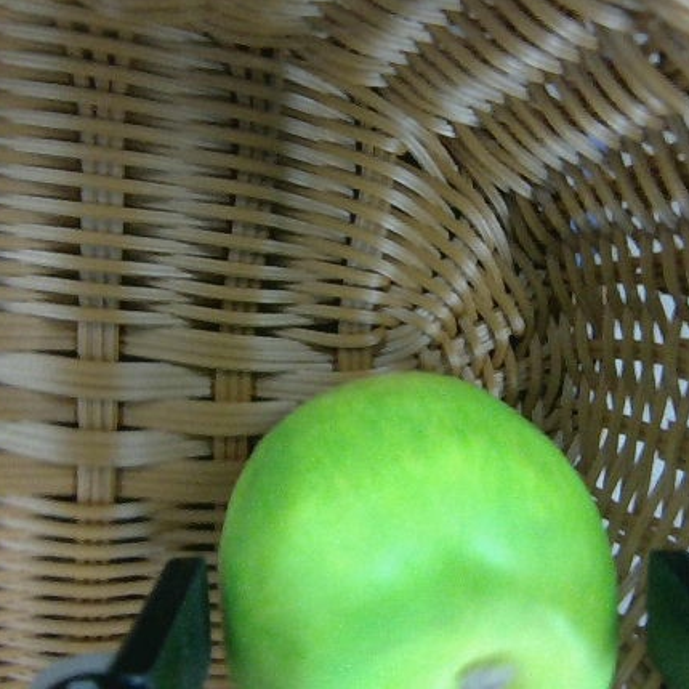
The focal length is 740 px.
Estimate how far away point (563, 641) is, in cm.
13.0
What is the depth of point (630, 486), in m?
0.188
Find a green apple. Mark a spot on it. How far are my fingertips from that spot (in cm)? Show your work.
Where the fingertips would meet: pixel (423, 574), depth ≈ 16.0 cm
Green apple: pixel (417, 543), depth ≈ 12.9 cm
Forward = object depth − fingertip depth = 12.9 − 16.0 = -3.1 cm
Right of the fingertips ≈ -0.4 cm
Down from the fingertips ≈ -1.7 cm
Straight-line distance = √(forward² + right² + down²) = √((-3.1)² + (-0.4)² + (-1.7)²) = 3.6 cm
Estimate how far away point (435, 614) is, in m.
0.126
